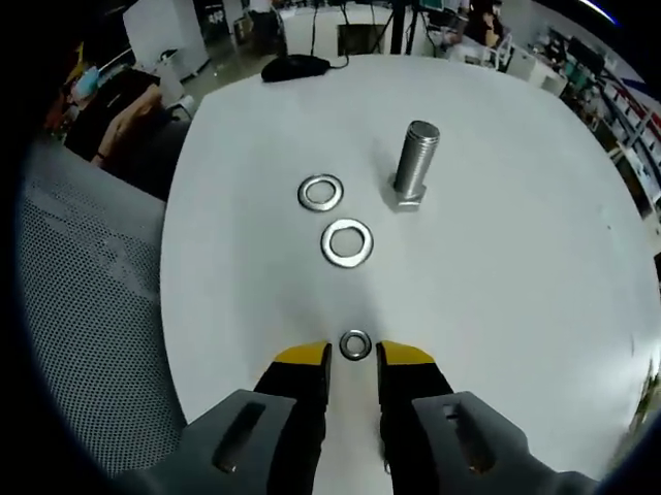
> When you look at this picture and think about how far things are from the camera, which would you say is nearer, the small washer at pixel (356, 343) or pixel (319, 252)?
The small washer at pixel (356, 343), by the look of it.
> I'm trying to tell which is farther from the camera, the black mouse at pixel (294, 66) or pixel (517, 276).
I think the black mouse at pixel (294, 66).
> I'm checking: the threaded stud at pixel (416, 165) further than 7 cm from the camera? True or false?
true
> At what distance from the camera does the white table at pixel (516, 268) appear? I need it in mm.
Estimated at 139 mm.
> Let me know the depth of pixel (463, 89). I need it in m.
0.259 m.
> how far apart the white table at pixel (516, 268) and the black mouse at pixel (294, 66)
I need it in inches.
~15.0 in
